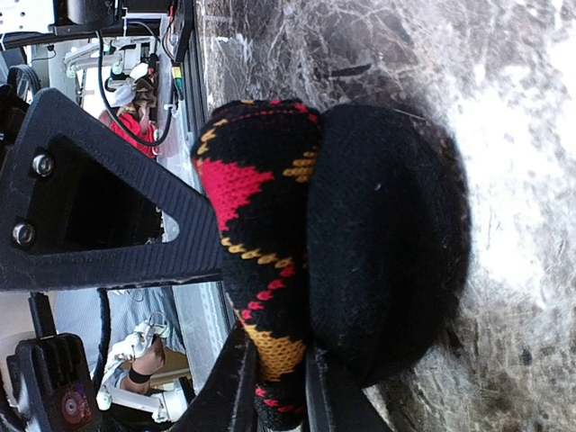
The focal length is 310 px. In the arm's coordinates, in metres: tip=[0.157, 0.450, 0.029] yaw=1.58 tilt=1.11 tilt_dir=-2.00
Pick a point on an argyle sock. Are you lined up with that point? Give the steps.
Argyle sock: pixel (255, 150)
Spot straight below the gripper: (345, 307)
Gap right in the image ≈ 0.003 m
Gap up in the image ≈ 0.046 m
Image right, in the arm's axes = (cos(yaw), sin(yaw)) = (cos(1.58), sin(1.58)) = (-0.009, 1.000)
Image up, in the arm's axes = (-sin(yaw), cos(yaw)) = (-1.000, -0.009)
Move = gap right × image right + gap up × image up = 0.003 × (-0.009, 1.000) + 0.046 × (-1.000, -0.009) = (-0.046, 0.003) m
Target = tip + move = (0.157, 0.450) + (-0.046, 0.003) = (0.111, 0.453) m
Length of the move = √((-0.046)² + 0.003²) = 0.046 m
Lined up (within 0.02 m)? 0.046 ≥ 0.02, so no
